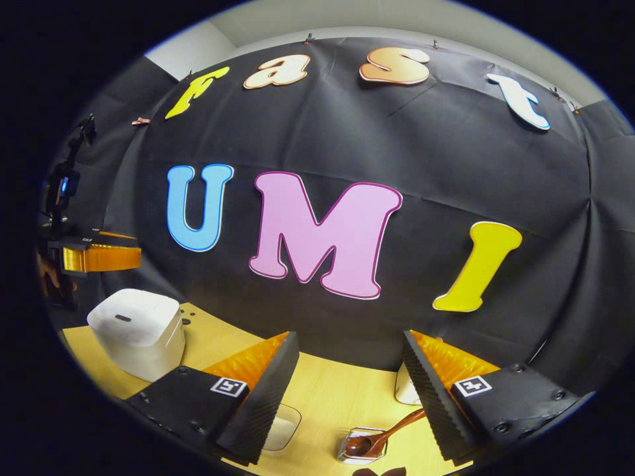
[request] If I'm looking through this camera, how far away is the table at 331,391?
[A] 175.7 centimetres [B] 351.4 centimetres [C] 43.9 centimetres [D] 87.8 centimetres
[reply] [C] 43.9 centimetres
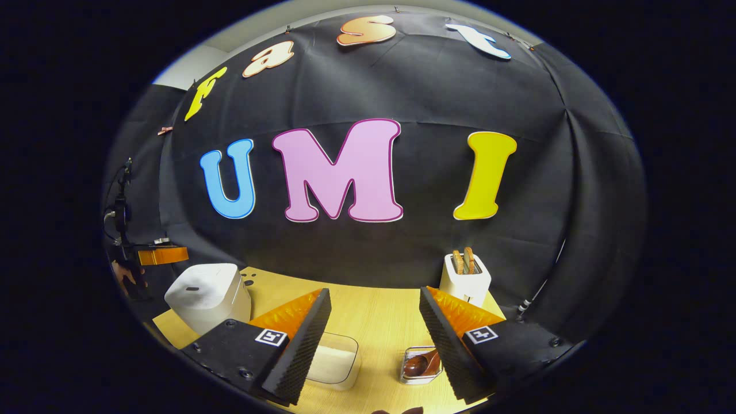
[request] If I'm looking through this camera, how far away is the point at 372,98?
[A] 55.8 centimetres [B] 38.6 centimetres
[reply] [B] 38.6 centimetres
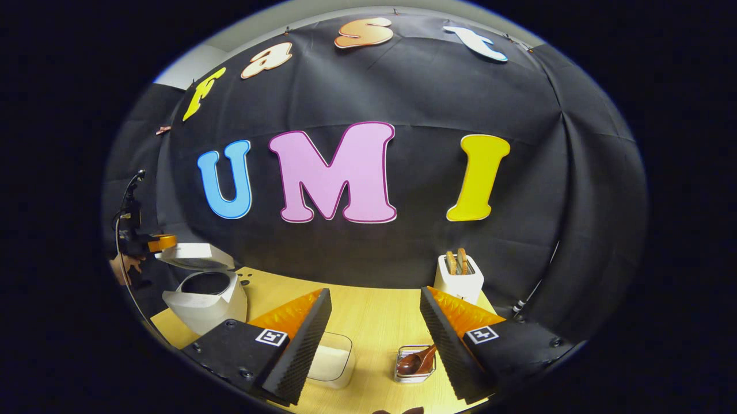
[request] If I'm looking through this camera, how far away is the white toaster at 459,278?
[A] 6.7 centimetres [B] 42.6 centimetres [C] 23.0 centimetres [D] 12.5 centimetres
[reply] [B] 42.6 centimetres
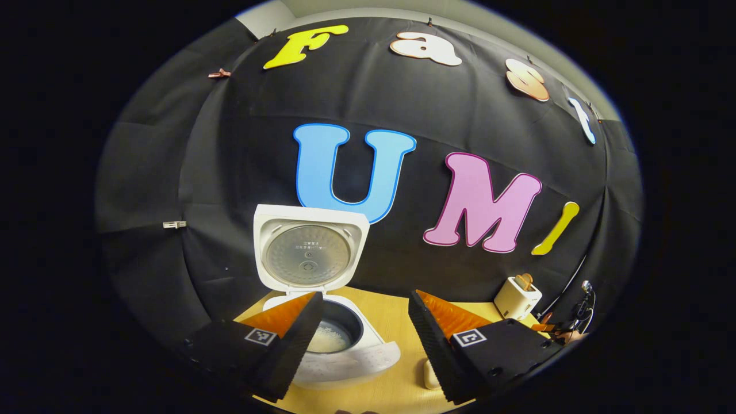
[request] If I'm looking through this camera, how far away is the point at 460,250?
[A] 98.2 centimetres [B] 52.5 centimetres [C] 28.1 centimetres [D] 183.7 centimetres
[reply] [B] 52.5 centimetres
